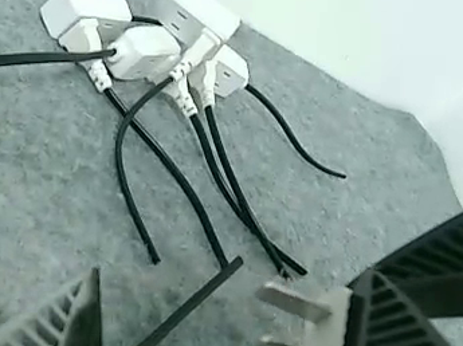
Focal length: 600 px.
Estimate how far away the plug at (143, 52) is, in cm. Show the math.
Physical size ~ 3.4 cm
Edges: (143, 26), (143, 78)
Size in the image = 78 - 26 = 52 px
Depth = focal length * physical size / size in the image = 600 * 3.4 / 52 = 39.2 cm
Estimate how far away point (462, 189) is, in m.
0.722
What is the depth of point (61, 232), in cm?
27.1
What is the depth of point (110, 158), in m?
0.324
